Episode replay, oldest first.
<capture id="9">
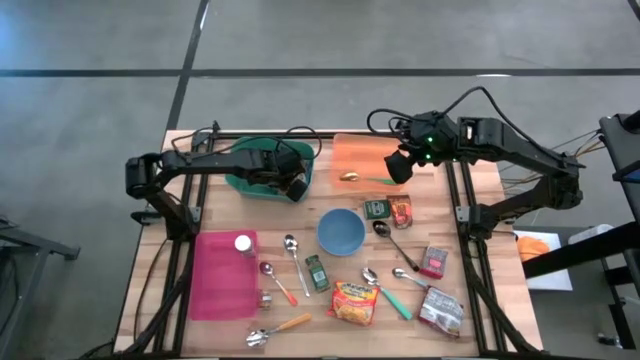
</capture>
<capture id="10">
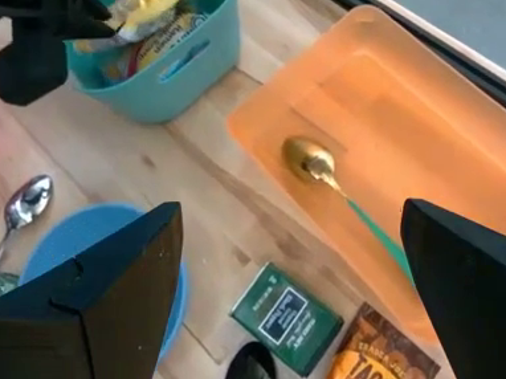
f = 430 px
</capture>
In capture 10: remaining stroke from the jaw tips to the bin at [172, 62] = 11.4 inches
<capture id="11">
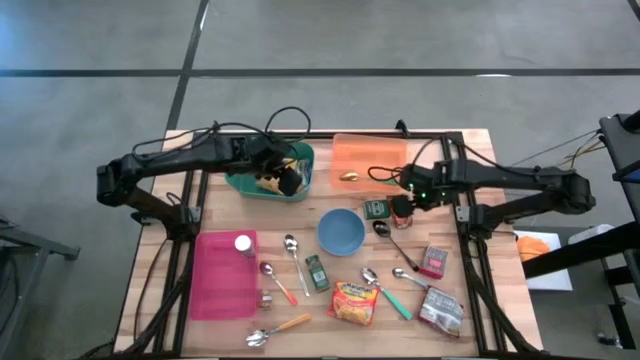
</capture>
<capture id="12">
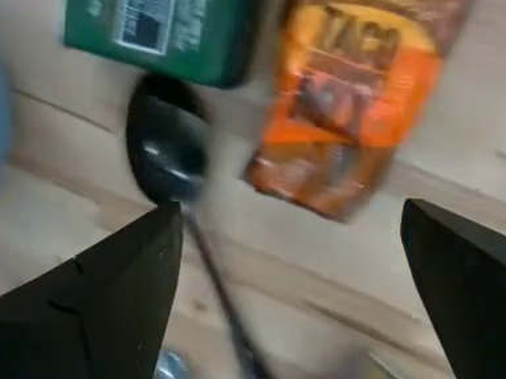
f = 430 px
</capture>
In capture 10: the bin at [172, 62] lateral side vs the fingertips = Left
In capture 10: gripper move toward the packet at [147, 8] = 4.9 inches to the left, 1.5 inches up, 13.9 inches forward
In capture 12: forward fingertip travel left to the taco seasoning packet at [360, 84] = 3.2 inches
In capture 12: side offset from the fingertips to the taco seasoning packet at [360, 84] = 1.2 inches to the right
